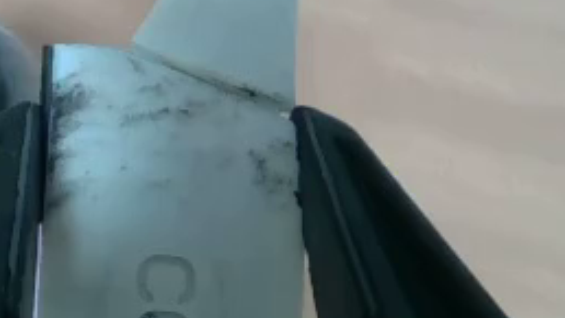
How much depth separates the spot at <235, 150> from the spot at <520, 38>? Tell me briefly.
It's 490 millimeters farther away.

Compare the depth of the spot at <185, 44> and the spot at <434, 200>. Which is farther? Tell me briefly.
That's the spot at <434, 200>.

Estimate how far from the lens the spot at <121, 180> is. Tell me briefly.
It's about 124 millimeters away.

Compute the norm of the vector from the spot at <316, 75> to the spot at <121, 180>. Tell me briefly.
About 449 millimeters apart.

Measure how much further back the spot at <316, 75> is relative to the spot at <228, 31>. Tell me briefly.
Around 420 millimeters deeper.

